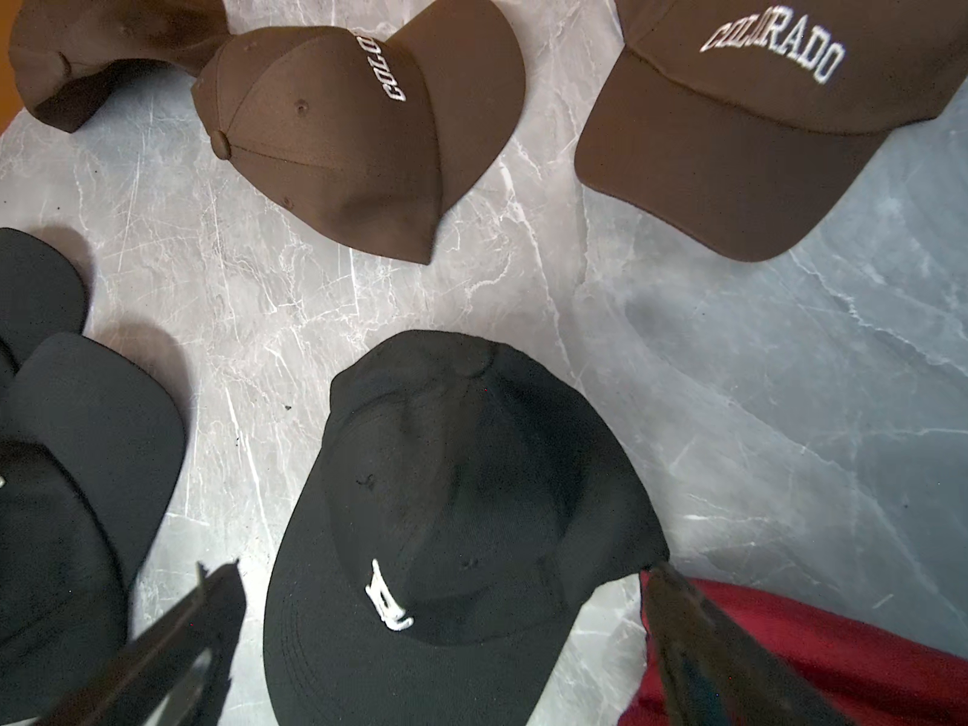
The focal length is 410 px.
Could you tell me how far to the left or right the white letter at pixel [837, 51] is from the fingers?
8.0 in right
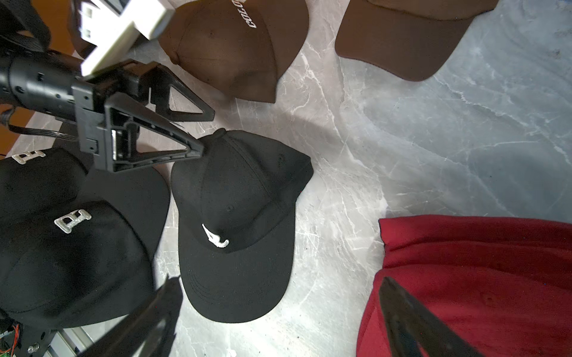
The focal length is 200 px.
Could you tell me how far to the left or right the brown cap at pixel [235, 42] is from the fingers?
2.5 in left
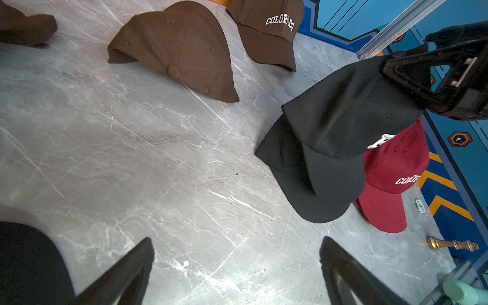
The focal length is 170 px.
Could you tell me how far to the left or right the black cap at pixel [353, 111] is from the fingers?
5.9 in right
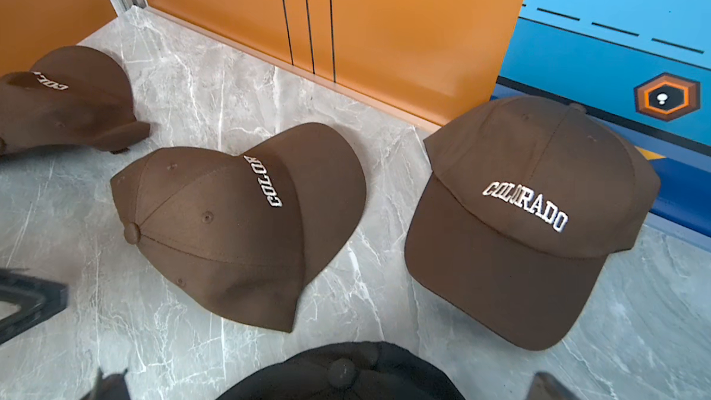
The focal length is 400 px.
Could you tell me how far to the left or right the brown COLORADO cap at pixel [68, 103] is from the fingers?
10.9 in left
